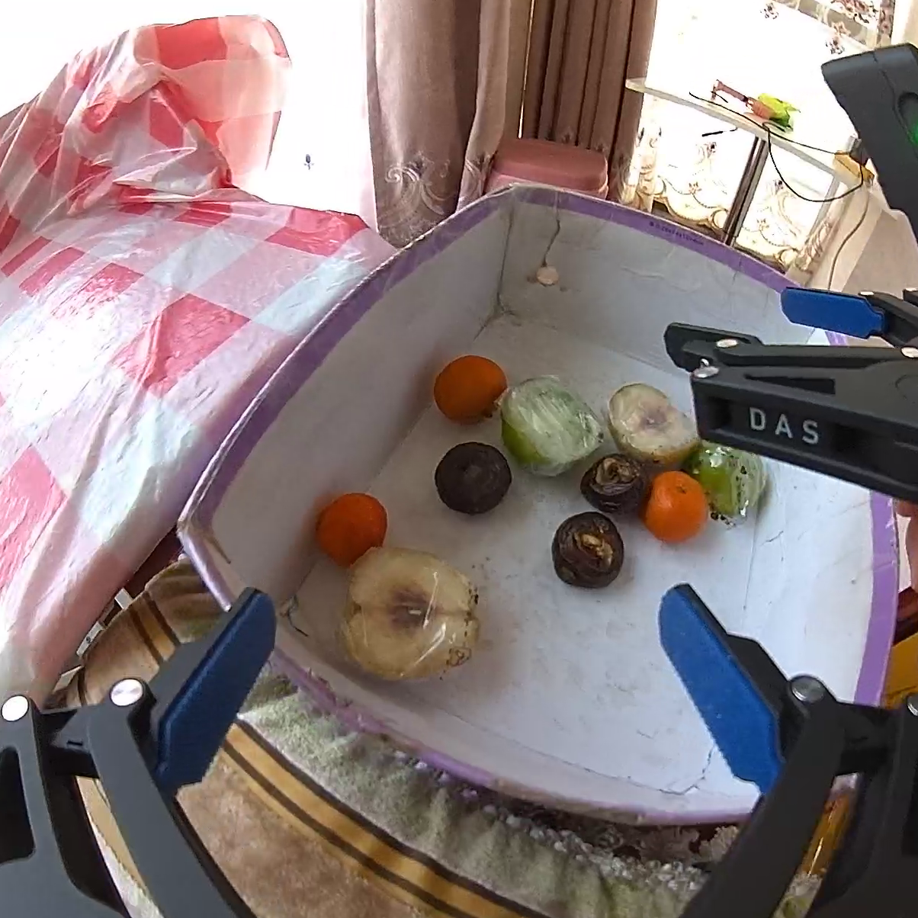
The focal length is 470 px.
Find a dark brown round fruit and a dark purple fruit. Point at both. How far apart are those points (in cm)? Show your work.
Dark brown round fruit: pixel (472, 476), depth ≈ 25.1 cm
Dark purple fruit: pixel (616, 483), depth ≈ 24.8 cm
Offset across the image ≈ 7.9 cm
Depth offset = 25.1 − 24.8 = 0.3 cm
Total distance = √(offset across the image² + depth offset²) = √(7.9² + 0.3²) = 7.9 cm
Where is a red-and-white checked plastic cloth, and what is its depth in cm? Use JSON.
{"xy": [78, 301], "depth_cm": 20.3}
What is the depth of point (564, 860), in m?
0.101
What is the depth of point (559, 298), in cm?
34.2
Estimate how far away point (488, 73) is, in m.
0.715
